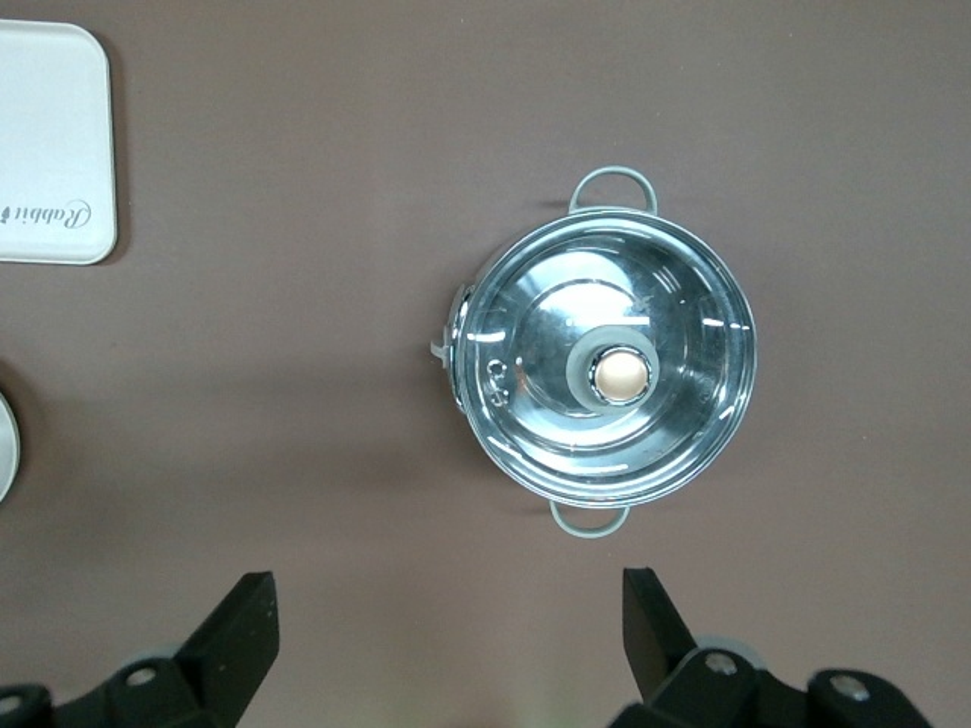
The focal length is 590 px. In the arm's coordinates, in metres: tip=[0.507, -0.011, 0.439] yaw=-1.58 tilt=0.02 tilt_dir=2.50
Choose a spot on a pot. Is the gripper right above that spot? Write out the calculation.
Pot: pixel (595, 352)
Spot straight below the gripper: (476, 388)
Gap right in the picture ≈ 0.088 m
Gap up in the picture ≈ 0.034 m
Picture right, in the arm's axes = (cos(yaw), sin(yaw)) = (cos(-1.58), sin(-1.58)) = (-0.009, -1.000)
Picture up, in the arm's axes = (-sin(yaw), cos(yaw)) = (1.000, -0.009)
Move = gap right × picture right + gap up × picture up = 0.088 × (-0.009, -1.000) + 0.034 × (1.000, -0.009) = (0.033, -0.088) m
Goal = tip + move = (0.507, -0.011) + (0.033, -0.088) = (0.540, -0.099) m
Length of the move = √(0.033² + (-0.088)²) = 0.094 m
Lined up (within 0.02 m)? 0.094 ≥ 0.02, so no
